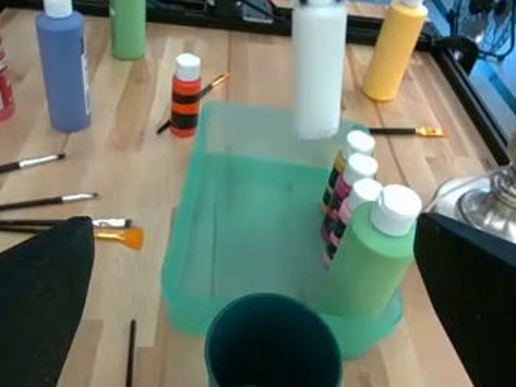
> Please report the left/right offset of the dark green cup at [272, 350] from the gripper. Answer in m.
0.026 m right or so.
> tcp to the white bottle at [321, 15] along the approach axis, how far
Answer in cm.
Estimated 34.6 cm.
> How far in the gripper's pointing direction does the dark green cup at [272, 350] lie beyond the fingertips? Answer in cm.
Approx. 17.7 cm.
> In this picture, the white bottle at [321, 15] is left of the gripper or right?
Hmm, right.
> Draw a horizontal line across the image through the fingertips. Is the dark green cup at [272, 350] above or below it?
In the image, the dark green cup at [272, 350] is below the fingertips.
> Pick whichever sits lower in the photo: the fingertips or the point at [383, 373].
In the photo, the point at [383, 373] appears lower than the fingertips.
